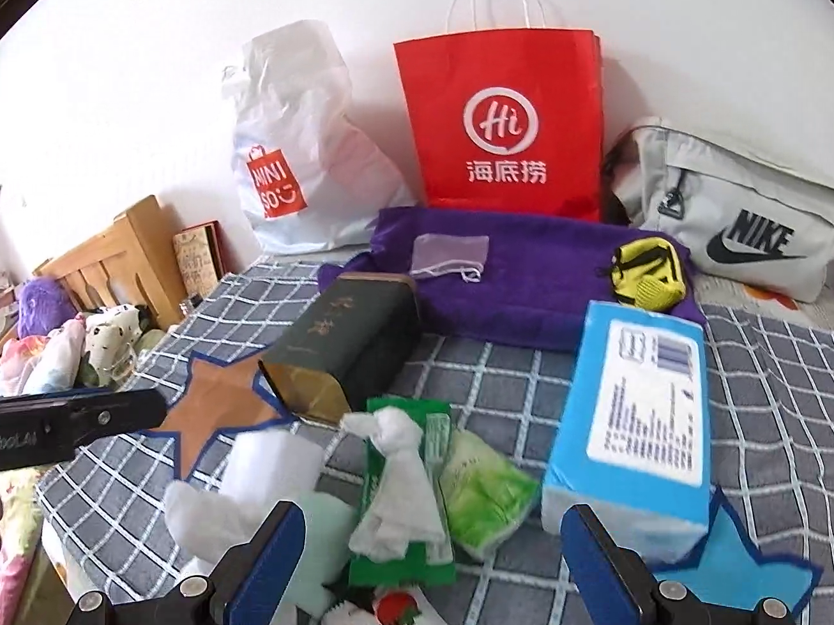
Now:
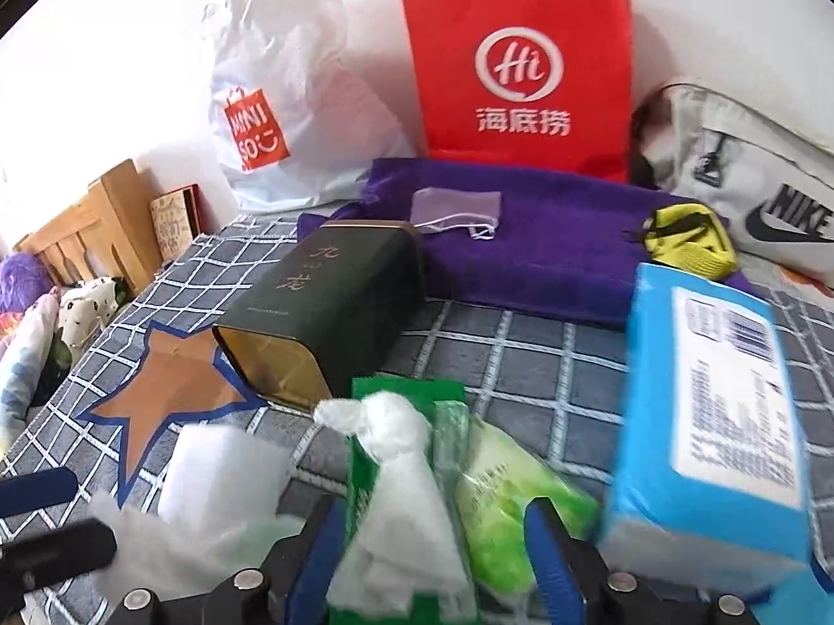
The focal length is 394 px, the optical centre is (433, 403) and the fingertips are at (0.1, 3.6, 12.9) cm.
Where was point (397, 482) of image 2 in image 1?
[398, 469]
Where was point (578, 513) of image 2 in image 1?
[526, 492]
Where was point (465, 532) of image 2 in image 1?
[446, 504]
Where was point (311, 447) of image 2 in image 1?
[336, 450]
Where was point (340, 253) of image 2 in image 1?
[356, 303]
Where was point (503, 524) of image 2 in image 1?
[473, 498]
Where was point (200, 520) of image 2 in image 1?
[262, 494]
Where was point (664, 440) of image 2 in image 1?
[584, 436]
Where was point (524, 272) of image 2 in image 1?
[503, 312]
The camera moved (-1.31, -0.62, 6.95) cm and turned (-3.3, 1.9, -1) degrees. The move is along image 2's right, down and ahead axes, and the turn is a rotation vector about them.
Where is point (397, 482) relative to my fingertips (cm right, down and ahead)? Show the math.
In image 1: (398, 469)
Lens distortion: small
Without the rotation = (398, 469) rotated by (3.3, -1.9, 1) degrees = (384, 445)
Parallax in y = 445 - 482 = -37 px
Pixels from centre = 445 - 403 = 42 px
Depth = (focal length * move down - pixels from centre * move ahead) / parallax = (394 * (-0.62) - 42 * 6.95) / (-37) = (-244.28 - 291.9) / (-37) = -536.18 / (-37) = 14.5 cm
Right of the camera = (x - centre x) * depth / focal length = (397 - 433) * 14.5 / 394 = -1.3 cm
Down from the camera = (y - centre y) * depth / focal length = (482 - 403) * 14.5 / 394 = 2.9 cm
From the fingertips = (right, down, depth) - fingertips = (-1.3, 2.9, 14.5) - (0.1, 3.6, 12.9) = (-1.4, -0.7, 1.6) cm
Between the fingers? no
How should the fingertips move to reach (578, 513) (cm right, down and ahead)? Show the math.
In image 1: (526, 492)
Lens distortion: too large to triangulate
Depth by eye: about 14.1 cm
Right of the camera: about 5.6 cm
Down from the camera: about 4.2 cm
From the fingertips = (right, down, depth) - fingertips = (5.6, 4.2, 14.1) - (0.1, 3.6, 12.9) = (5.5, 0.6, 1.2) cm
Between the fingers? no
